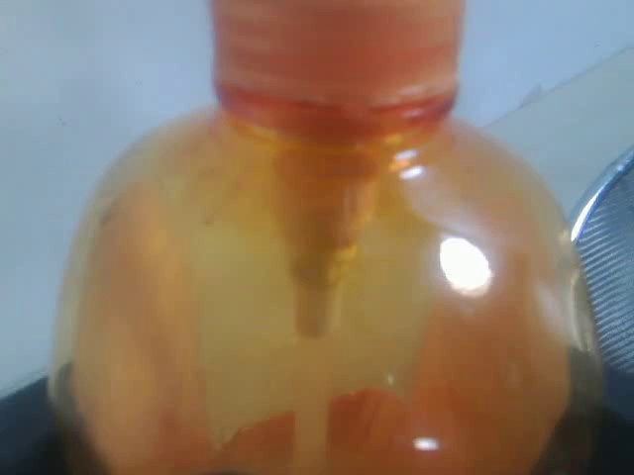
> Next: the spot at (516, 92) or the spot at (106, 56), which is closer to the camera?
spot at (106, 56)
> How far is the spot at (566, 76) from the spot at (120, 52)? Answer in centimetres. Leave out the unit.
33.6
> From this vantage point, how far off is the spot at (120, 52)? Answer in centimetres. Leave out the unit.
30.5
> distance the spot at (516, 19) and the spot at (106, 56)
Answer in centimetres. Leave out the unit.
28.6
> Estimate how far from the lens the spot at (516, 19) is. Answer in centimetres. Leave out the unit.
36.1
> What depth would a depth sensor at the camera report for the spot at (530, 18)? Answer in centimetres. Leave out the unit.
36.3
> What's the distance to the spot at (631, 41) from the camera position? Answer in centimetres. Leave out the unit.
38.9
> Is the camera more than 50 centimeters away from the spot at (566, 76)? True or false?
False.
